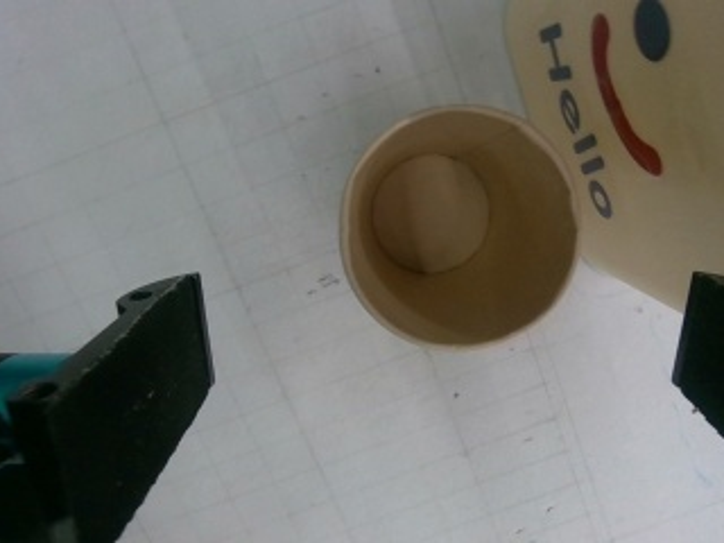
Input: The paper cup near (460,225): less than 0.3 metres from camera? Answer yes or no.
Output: yes
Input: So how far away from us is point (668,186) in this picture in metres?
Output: about 0.123 metres
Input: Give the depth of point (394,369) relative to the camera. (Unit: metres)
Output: about 0.234 metres
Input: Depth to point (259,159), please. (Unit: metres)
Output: about 0.218 metres
